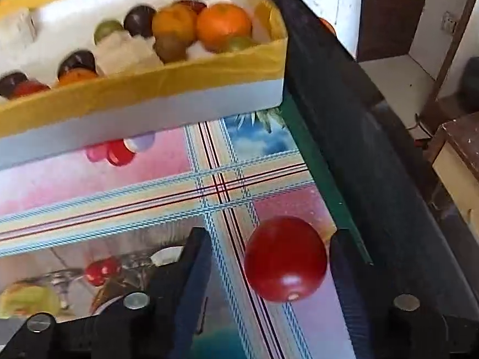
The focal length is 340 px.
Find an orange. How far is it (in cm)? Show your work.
Position in the image: (222, 21)
Edge pixels: (197, 36), (247, 13)
Span in the image = √((247 − 197)² + (36 − 13)²) = 55 px
Physical span ≈ 3.5 cm
Distance = focal length × physical span / span in the image = 340 × 3.5 / 55 = 21.6 cm
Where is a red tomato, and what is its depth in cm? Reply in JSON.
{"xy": [287, 259], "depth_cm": 10.9}
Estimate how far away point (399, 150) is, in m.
0.167
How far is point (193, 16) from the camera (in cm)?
21.0
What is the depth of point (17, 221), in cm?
13.6
